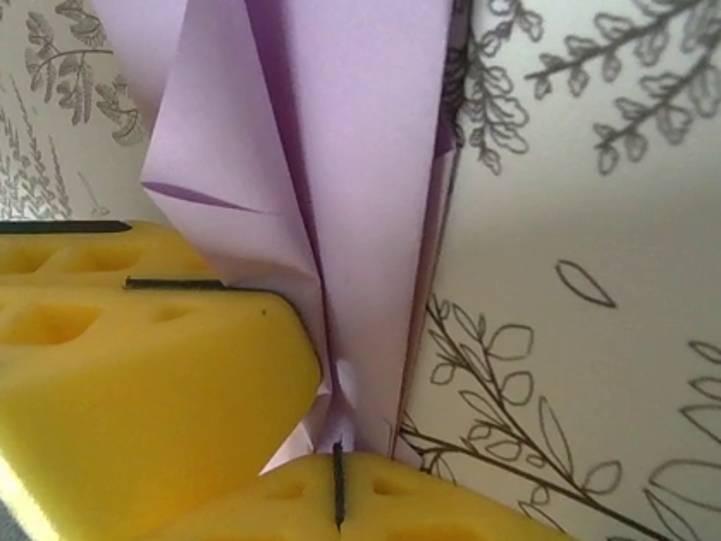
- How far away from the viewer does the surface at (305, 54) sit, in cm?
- 6.5 centimeters.
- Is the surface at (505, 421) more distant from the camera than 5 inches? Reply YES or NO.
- NO.
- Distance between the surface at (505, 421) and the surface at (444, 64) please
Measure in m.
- 0.036 meters.
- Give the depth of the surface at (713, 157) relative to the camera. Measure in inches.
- 1.8 inches.
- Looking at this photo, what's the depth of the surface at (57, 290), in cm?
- 8.6 centimeters.
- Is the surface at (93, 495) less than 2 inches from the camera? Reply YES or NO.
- NO.
